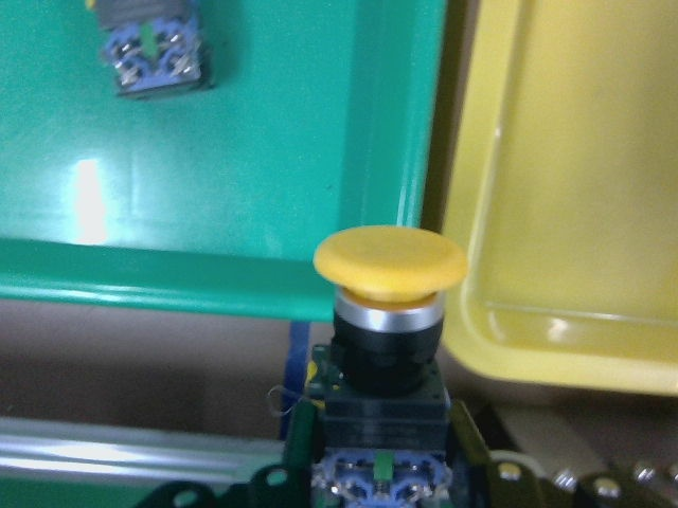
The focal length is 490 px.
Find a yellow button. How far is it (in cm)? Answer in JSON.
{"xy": [385, 264], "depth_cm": 12.4}
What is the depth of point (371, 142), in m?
0.215
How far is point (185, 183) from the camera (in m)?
0.222
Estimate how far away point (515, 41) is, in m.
0.209
